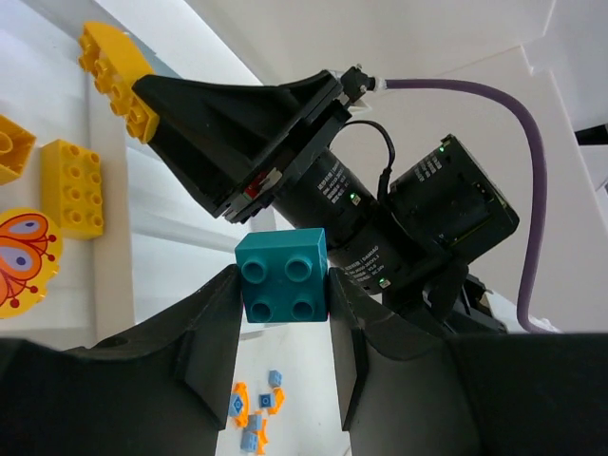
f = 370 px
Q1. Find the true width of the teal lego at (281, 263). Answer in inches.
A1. 1.2 inches

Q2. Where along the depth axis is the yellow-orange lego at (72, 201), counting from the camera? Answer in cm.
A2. 24.7 centimeters

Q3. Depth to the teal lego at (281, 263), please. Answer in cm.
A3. 13.5 centimeters

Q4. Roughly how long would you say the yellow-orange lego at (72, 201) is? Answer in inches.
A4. 2.6 inches

